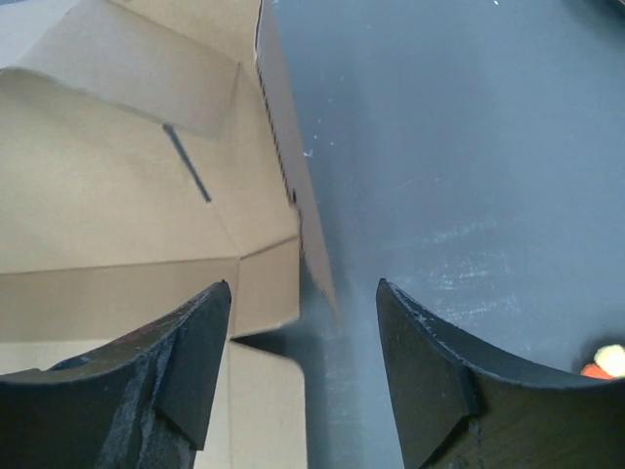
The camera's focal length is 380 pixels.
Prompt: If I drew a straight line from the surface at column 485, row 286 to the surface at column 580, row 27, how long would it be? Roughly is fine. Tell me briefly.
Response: Around 187 mm.

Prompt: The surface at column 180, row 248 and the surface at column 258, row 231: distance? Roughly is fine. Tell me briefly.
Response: Approximately 63 mm.

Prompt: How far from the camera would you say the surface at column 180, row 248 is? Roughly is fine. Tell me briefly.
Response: 271 mm or so.

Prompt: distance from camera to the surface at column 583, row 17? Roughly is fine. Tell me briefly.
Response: The surface at column 583, row 17 sits about 256 mm away.

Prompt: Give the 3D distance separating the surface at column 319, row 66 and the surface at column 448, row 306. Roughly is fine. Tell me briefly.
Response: approx 194 mm

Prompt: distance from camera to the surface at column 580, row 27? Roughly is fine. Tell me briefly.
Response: Roughly 256 mm.

